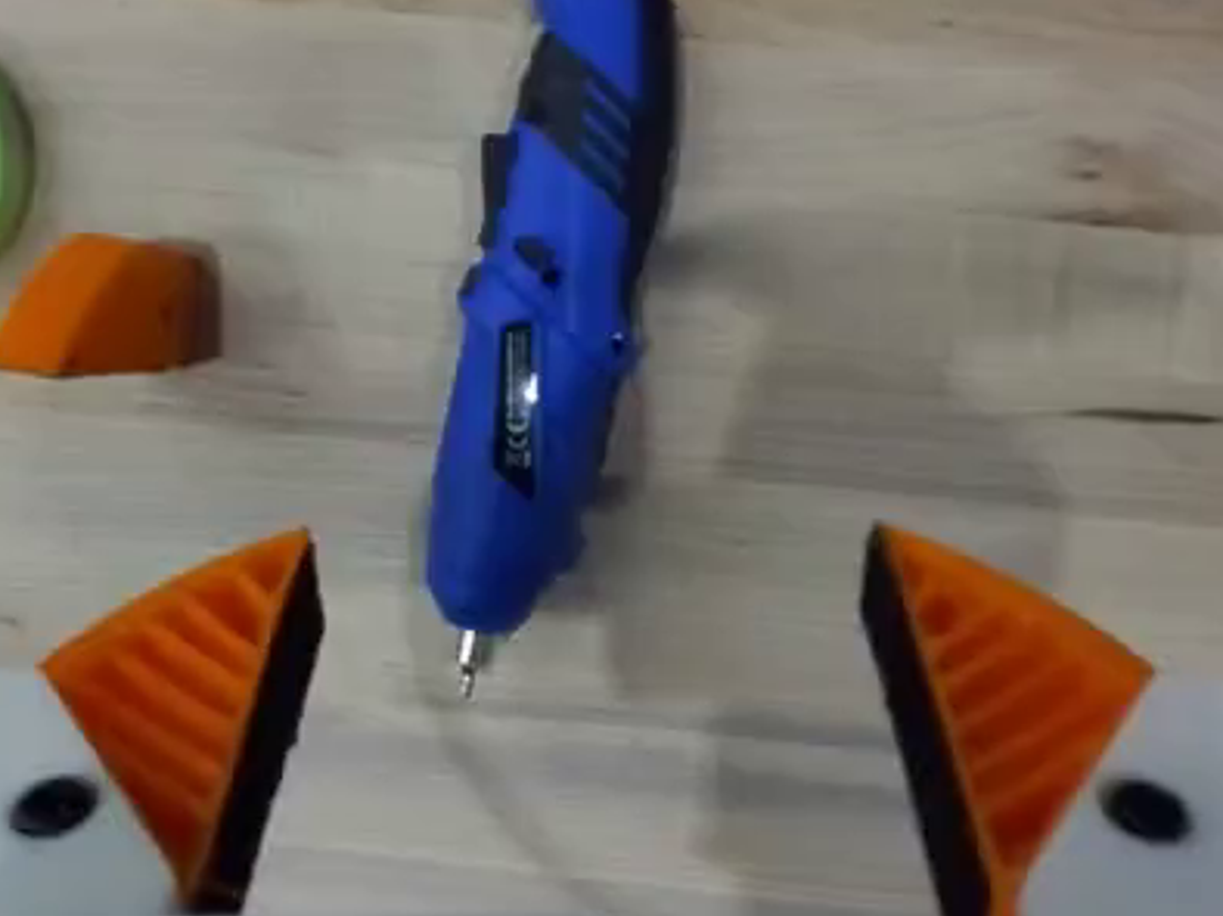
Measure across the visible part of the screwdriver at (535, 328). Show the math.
Actual span ≈ 5.4 cm
Opposite edges: (460, 316), (638, 345)
Apparent span = √((638 - 460)² + (345 - 316)²) = 180 px
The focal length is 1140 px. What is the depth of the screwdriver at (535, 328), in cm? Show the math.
Distance = focal length · actual span / apparent span = 1140 · 5.4 / 180 = 34.2 cm
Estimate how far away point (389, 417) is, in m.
0.38
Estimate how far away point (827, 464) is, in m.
0.37
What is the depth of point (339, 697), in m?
0.39
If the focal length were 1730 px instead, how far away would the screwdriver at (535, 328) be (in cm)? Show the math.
Distance = focal length · actual span / apparent span = 1730 · 5.4 / 180 = 51.9 cm
